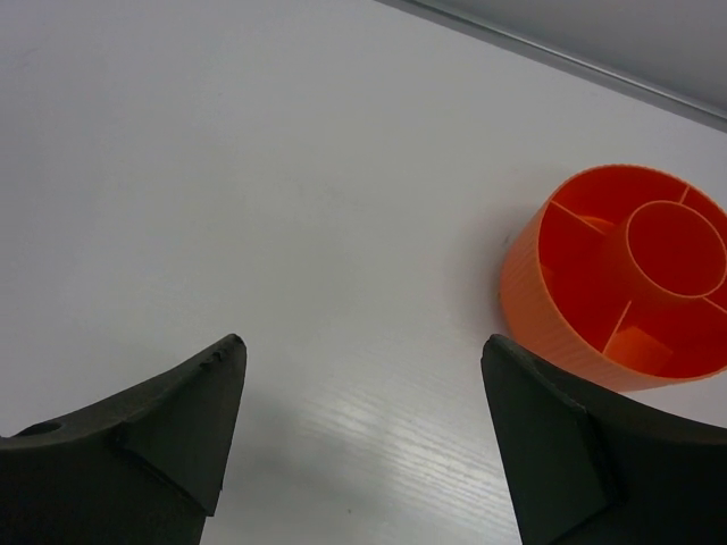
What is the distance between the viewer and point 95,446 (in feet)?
0.219

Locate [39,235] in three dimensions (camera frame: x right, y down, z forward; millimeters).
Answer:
(-262, -32, 351)

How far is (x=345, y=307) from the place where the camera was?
1.152ft

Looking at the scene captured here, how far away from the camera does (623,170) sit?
0.307 m

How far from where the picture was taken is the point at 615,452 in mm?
69

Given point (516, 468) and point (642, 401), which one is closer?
point (516, 468)

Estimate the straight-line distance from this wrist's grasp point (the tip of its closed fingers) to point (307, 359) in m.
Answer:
0.195

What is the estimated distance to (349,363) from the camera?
33.5 centimetres

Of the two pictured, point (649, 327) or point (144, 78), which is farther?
point (144, 78)

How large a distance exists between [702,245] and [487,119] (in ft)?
0.736

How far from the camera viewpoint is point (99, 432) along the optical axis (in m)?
0.072

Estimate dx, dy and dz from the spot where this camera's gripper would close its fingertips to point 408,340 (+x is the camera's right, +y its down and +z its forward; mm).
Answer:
(32, 27, 197)

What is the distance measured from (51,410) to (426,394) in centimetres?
26.5

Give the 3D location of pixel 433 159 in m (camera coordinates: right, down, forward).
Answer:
(0.059, -0.106, 0.408)

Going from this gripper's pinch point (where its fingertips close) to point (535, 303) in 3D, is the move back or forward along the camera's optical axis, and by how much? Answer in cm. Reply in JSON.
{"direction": "forward", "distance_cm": 14.1}

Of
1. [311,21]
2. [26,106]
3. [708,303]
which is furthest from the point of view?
[311,21]

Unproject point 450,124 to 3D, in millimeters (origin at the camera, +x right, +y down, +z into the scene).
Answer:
(77, -144, 423)

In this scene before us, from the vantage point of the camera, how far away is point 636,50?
0.475 meters

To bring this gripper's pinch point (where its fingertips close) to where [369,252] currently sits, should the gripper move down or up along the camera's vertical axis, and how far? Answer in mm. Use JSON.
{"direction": "up", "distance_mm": 42}

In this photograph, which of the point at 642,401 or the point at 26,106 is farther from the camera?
the point at 26,106

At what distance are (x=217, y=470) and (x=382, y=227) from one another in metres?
0.280

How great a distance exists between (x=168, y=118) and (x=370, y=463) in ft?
1.117

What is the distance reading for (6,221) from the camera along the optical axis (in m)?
0.353

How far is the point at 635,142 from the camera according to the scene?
0.434m

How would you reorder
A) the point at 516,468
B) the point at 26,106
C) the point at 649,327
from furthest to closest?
1. the point at 26,106
2. the point at 649,327
3. the point at 516,468

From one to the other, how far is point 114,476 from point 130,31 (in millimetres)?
492

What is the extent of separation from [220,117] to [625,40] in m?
0.428
